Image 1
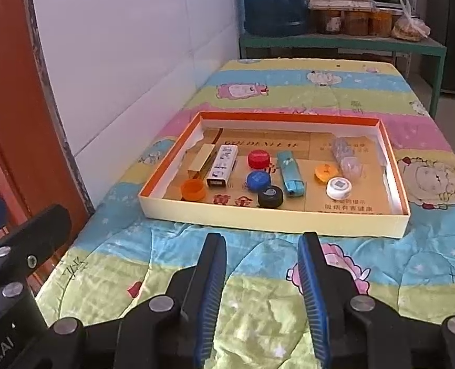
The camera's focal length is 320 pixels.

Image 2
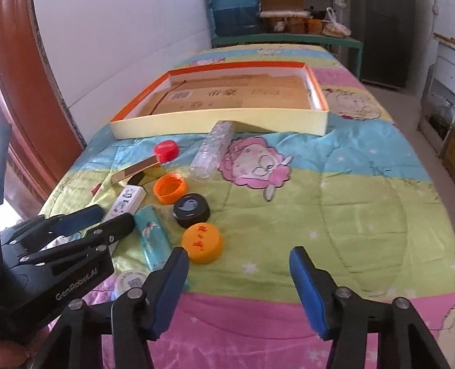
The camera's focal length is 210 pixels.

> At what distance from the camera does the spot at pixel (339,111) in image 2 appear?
27 cm.
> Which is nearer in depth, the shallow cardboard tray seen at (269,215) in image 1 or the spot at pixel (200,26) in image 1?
The shallow cardboard tray seen at (269,215) in image 1.
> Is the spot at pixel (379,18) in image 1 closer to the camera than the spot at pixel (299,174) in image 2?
No.
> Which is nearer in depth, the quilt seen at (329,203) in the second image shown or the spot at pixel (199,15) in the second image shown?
The quilt seen at (329,203) in the second image shown.
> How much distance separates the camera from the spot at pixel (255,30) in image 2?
92 cm.
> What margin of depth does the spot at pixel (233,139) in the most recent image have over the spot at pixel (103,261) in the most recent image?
14 cm.
